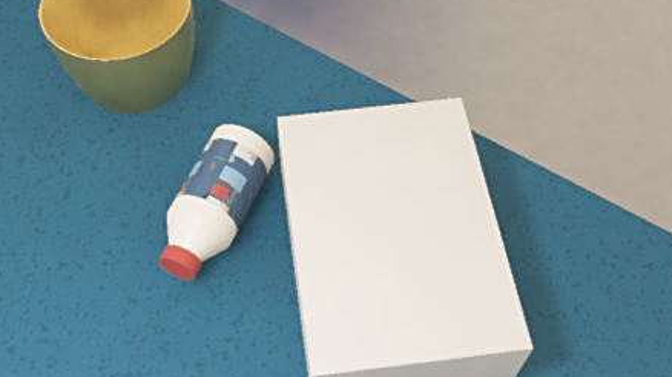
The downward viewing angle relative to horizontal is 56 deg.
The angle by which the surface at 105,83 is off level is 83 deg.
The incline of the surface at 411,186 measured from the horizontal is 0 deg.
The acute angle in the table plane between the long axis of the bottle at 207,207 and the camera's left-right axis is 69 deg.
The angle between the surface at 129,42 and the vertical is 89 deg.
